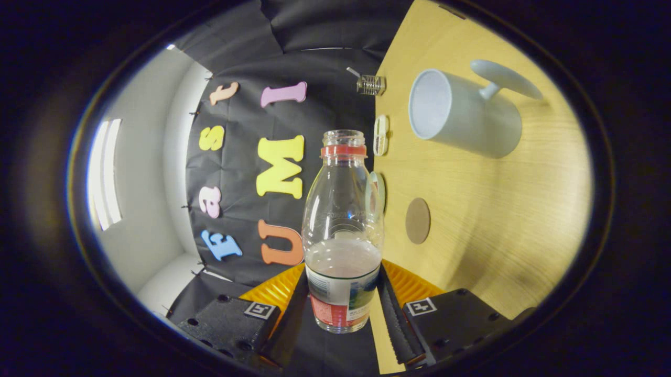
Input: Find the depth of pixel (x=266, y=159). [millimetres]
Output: ~864 millimetres
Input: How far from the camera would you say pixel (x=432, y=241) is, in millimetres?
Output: ~255 millimetres
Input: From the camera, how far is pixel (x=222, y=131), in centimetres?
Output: ~88.5 centimetres
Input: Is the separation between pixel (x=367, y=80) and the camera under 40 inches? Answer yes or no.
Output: yes
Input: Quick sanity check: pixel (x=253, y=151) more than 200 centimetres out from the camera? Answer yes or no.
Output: no
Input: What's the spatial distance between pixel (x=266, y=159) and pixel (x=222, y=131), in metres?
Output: ~0.477 metres
